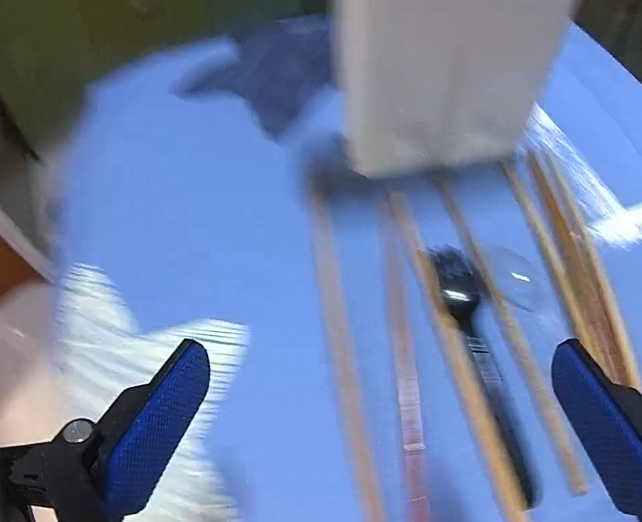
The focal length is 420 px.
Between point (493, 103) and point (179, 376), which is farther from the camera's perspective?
point (493, 103)

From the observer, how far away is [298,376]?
229 mm

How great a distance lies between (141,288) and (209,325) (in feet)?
0.196

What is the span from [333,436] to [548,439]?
0.396 ft

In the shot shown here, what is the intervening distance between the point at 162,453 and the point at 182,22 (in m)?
1.663

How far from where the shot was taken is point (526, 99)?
23.8cm

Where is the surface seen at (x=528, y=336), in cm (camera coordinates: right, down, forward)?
(12.3, 4.8, 22.5)

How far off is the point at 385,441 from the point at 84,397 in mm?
189

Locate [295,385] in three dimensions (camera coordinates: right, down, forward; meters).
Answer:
(-0.015, 0.070, 0.227)

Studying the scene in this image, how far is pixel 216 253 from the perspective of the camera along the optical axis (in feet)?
0.903

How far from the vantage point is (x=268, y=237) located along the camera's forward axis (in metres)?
0.278

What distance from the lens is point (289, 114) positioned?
0.338m

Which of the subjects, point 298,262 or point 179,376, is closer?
point 179,376

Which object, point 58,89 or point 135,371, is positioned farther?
point 58,89

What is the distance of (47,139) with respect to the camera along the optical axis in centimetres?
136.7

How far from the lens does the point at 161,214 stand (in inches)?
11.66

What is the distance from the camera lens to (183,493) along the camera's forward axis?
0.199 m

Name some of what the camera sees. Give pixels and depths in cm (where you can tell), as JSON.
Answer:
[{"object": "blue tablecloth", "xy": [221, 219], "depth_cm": 28.9}, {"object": "black plastic fork", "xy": [478, 348], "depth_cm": 22.6}, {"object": "white plastic utensil holder", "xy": [444, 50], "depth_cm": 20.0}, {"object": "clear plastic spoon", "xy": [512, 273]}]
